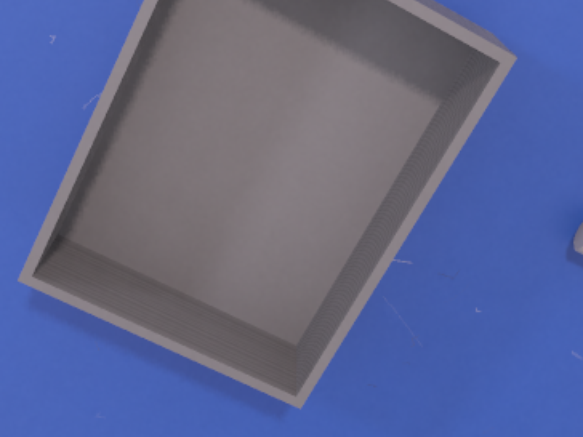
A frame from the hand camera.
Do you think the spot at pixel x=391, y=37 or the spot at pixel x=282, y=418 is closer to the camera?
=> the spot at pixel x=391, y=37
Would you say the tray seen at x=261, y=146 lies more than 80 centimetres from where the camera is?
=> no
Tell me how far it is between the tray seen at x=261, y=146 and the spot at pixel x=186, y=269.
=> about 6.3 centimetres
